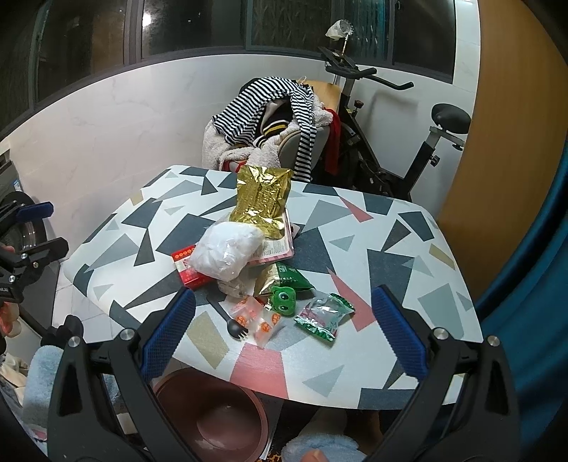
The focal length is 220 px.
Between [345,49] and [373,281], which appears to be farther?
[345,49]

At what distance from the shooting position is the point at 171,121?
0.996 metres

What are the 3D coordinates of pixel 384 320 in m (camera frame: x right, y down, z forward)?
(0.049, 0.045, 0.093)

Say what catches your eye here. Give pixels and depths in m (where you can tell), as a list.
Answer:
- black spork [227,318]: 0.318 m
- brown bin [213,416]
- white crumpled plastic bag [224,251]: 0.317 m
- patterned table [391,256]: 0.435 m
- green-and-clear packet [324,316]
- red box [187,268]: 0.365 m

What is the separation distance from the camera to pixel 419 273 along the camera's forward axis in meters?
0.393

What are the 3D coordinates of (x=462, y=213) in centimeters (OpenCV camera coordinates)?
(53.3, -4.3, 49.4)

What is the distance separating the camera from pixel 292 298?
31.8 cm

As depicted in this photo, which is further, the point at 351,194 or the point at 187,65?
the point at 187,65

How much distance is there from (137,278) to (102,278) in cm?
10.2

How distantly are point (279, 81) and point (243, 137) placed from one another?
0.325 meters

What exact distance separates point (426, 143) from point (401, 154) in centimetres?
38.9

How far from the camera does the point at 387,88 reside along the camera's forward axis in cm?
105.1

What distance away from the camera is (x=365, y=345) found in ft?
0.932

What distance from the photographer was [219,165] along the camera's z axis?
39.34 inches

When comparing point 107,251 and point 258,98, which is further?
point 258,98

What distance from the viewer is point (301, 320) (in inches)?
12.29

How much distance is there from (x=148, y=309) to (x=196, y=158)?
43.31 inches

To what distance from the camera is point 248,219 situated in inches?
15.66
